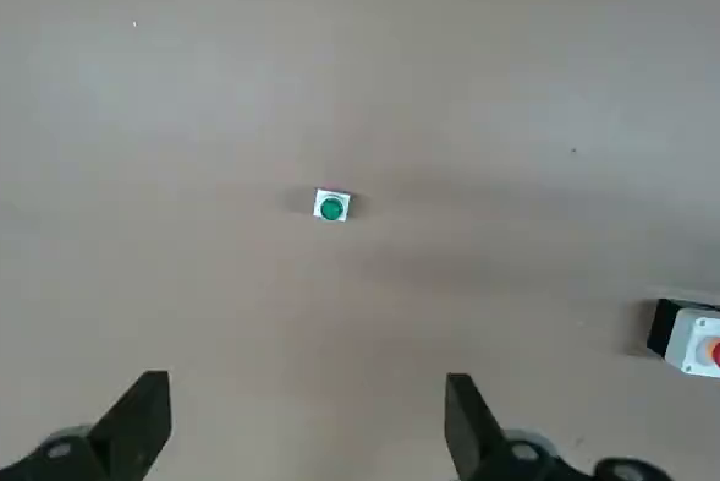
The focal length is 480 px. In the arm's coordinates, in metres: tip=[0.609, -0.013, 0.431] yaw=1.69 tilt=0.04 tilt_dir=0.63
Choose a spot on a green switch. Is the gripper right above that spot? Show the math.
Green switch: at (330, 208)
Spot straight below the gripper: (326, 220)
Error right in the image ~ 0.004 m
Error up in the image ~ 0.012 m
Image right, in the arm's axes = (cos(yaw), sin(yaw)) = (cos(1.69), sin(1.69)) = (-0.119, 0.993)
Image up, in the arm's axes = (-sin(yaw), cos(yaw)) = (-0.993, -0.119)
Move = error right * image right + error up * image up = 0.004 * (-0.119, 0.993) + 0.012 * (-0.993, -0.119) = (-0.012, 0.003) m
New position = tip + move = (0.609, -0.013) + (-0.012, 0.003) = (0.597, -0.010) m
Length of the move = sqrt((-0.012)**2 + 0.003**2) = 0.012 m
Lined up (within 0.02 m)? 0.012 < 0.02, so yes
